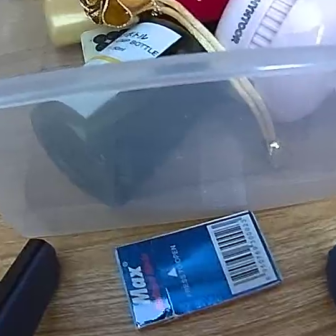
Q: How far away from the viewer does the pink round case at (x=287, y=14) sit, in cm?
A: roughly 10.8cm
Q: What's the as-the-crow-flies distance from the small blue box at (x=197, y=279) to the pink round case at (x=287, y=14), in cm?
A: roughly 8.5cm
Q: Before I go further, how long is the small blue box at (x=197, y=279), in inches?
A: roughly 1.8in
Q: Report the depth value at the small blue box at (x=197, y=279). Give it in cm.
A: roughly 11.1cm
